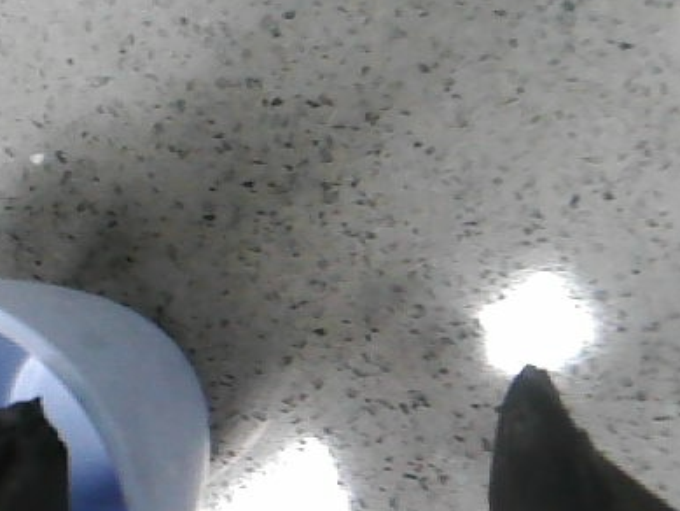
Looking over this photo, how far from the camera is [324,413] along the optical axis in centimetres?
21.3

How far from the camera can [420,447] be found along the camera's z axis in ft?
0.695

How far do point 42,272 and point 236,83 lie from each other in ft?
0.226

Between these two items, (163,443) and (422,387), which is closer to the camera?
(163,443)

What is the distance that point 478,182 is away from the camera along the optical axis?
0.211 m

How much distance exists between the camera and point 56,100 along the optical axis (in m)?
0.217

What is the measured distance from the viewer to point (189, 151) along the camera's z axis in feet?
0.705

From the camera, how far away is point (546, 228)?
0.211m

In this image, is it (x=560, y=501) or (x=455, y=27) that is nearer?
(x=560, y=501)

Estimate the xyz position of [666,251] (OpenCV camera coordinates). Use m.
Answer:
(0.077, -0.001, 0.209)

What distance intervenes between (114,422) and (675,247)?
5.79 inches

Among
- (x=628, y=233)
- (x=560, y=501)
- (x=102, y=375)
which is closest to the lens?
(x=560, y=501)

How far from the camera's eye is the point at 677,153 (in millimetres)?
209

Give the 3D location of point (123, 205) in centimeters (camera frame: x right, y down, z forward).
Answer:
(-5.5, -1.3, 21.6)

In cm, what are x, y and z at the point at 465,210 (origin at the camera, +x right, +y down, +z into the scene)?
(3.1, -1.1, 21.2)

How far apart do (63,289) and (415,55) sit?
0.101 metres

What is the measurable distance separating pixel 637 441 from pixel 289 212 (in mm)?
101

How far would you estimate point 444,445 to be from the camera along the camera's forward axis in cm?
21.2

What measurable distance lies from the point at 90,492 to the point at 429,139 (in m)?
0.121

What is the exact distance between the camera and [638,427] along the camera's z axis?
8.25 inches

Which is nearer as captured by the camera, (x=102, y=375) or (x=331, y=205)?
(x=102, y=375)

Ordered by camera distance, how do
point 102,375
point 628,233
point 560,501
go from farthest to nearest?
1. point 628,233
2. point 102,375
3. point 560,501

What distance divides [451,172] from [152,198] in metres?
0.075
